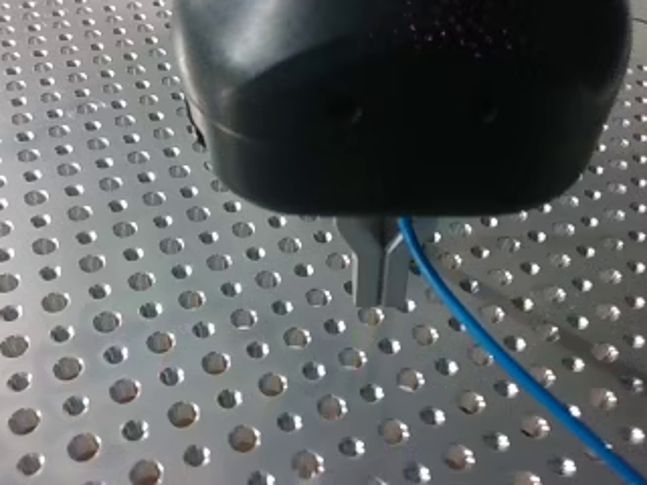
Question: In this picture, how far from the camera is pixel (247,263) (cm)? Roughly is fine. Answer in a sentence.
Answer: Along the camera's viewing axis, pixel (247,263) is 23 cm out.

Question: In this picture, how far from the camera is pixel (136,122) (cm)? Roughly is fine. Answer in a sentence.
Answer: Along the camera's viewing axis, pixel (136,122) is 29 cm out.

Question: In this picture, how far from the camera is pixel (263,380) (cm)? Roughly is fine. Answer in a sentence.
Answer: Along the camera's viewing axis, pixel (263,380) is 20 cm out.

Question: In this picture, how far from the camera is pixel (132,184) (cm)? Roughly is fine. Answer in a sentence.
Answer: Along the camera's viewing axis, pixel (132,184) is 26 cm out.

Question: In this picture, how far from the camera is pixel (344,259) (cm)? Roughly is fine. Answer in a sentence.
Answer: Along the camera's viewing axis, pixel (344,259) is 24 cm out.

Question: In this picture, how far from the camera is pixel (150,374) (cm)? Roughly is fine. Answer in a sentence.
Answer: Along the camera's viewing axis, pixel (150,374) is 19 cm out.

